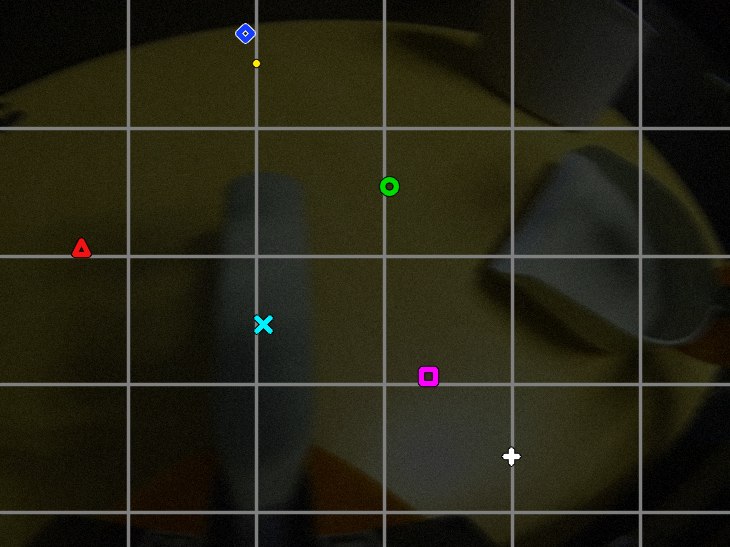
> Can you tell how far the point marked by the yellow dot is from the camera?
289 millimetres
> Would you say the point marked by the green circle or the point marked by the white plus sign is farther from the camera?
The point marked by the green circle
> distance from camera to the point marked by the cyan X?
104 millimetres
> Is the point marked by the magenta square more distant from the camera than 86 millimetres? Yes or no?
Yes
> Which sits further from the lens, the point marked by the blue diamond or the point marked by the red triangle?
The point marked by the blue diamond
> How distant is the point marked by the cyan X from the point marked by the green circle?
165 millimetres
